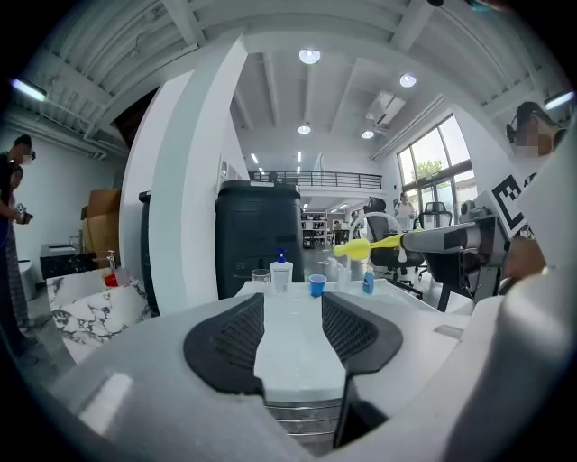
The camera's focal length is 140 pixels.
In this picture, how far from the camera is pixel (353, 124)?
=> around 487.7cm
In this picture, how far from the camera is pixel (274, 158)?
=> around 579.2cm
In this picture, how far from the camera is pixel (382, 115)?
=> around 340.4cm
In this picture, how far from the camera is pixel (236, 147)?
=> around 268.2cm
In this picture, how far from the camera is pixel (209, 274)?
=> around 59.4cm
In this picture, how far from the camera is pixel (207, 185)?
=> around 58.1cm
